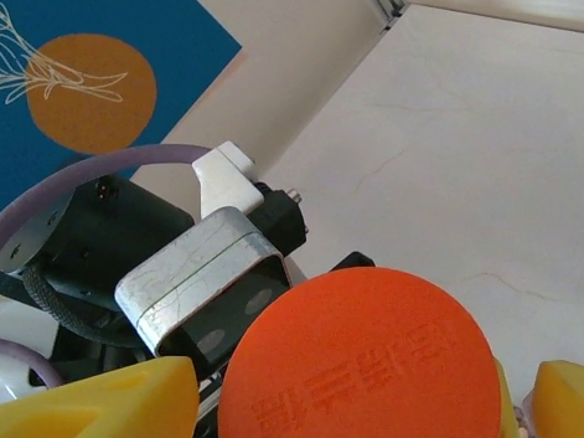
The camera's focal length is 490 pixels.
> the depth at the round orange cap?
Looks like 3.2 inches.
